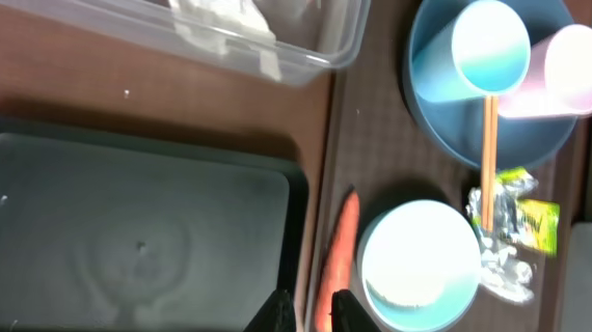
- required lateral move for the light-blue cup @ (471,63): right
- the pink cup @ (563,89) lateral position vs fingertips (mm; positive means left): -231
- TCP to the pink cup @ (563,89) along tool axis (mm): 241
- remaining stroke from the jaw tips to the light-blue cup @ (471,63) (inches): 10
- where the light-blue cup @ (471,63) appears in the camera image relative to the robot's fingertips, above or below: above
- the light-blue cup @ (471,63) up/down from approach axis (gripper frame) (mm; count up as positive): 39
